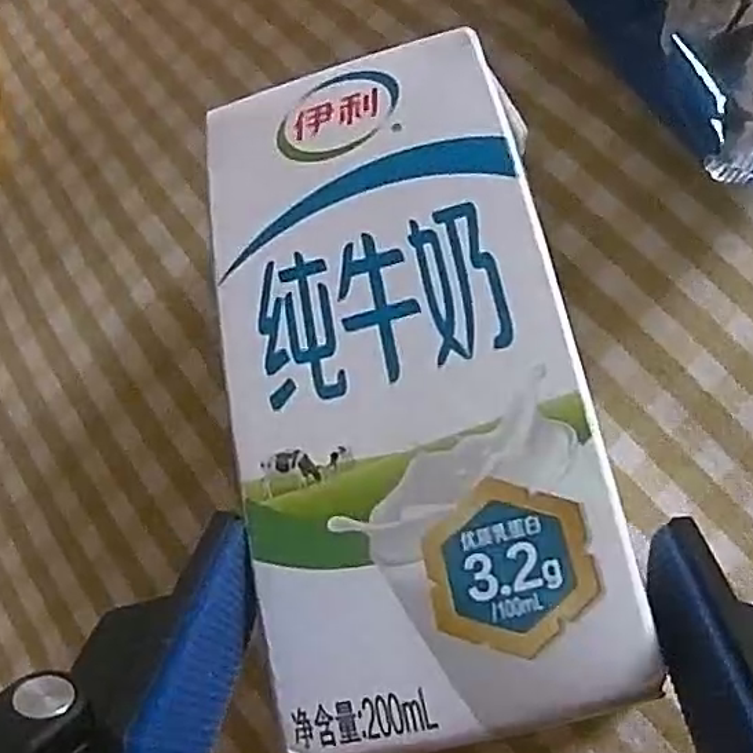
width of the milk carton? In millimetres, please.
52 mm
I want to know how far the milk carton is from the camera. In millimetres, please.
118 mm
